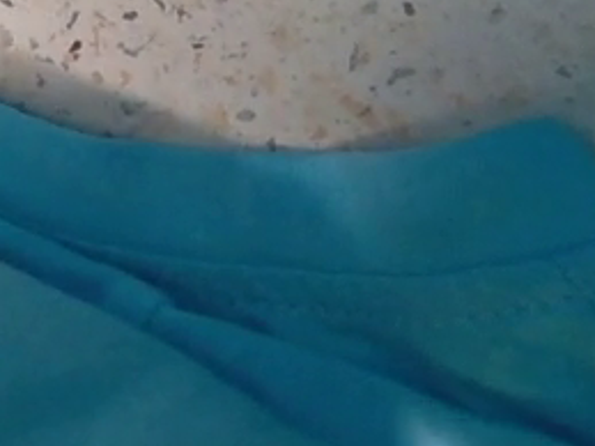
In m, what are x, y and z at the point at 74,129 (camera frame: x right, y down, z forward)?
(-0.034, -0.014, 0.133)

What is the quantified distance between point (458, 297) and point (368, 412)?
0.017 metres

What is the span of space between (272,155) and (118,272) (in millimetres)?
27

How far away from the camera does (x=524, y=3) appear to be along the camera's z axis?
4.31 inches

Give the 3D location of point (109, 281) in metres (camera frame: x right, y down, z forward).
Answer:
(-0.026, 0.008, 0.124)

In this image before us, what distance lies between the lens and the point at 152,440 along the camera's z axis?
0.103 meters

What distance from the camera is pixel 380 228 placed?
0.117 meters

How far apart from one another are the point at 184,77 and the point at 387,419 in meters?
0.053

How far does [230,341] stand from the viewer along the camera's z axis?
117 millimetres

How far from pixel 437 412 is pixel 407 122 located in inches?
1.39

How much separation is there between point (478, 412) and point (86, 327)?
0.048m

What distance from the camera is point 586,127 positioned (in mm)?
109

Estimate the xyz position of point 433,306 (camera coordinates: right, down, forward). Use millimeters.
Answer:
(16, 10, 113)

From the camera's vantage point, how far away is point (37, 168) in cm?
13.3

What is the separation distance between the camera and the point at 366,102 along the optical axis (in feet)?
0.386

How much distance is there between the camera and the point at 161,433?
104 millimetres

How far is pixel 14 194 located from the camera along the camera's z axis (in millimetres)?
133

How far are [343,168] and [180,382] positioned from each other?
3.4cm
